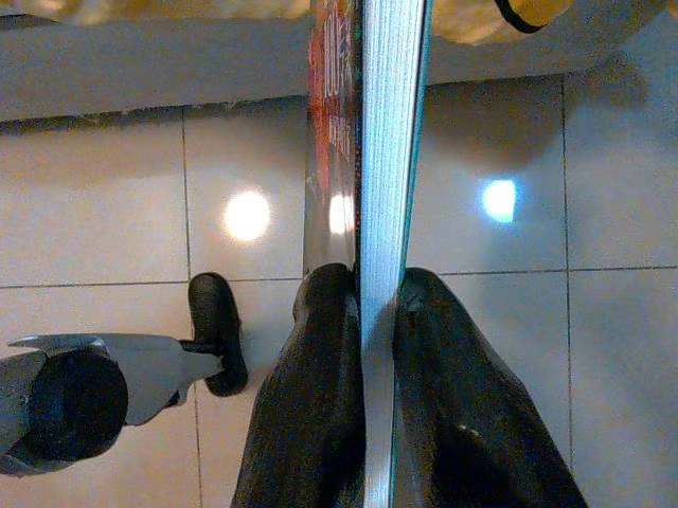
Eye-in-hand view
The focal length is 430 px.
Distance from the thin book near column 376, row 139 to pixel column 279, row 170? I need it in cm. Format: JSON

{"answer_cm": 58}

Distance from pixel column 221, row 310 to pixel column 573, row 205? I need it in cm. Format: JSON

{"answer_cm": 54}

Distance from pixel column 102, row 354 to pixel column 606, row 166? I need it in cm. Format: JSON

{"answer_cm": 66}

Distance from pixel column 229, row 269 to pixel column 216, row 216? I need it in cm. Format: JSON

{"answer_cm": 8}

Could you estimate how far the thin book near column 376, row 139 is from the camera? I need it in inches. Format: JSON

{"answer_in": 3}

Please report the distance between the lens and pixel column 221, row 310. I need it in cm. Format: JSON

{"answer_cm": 65}

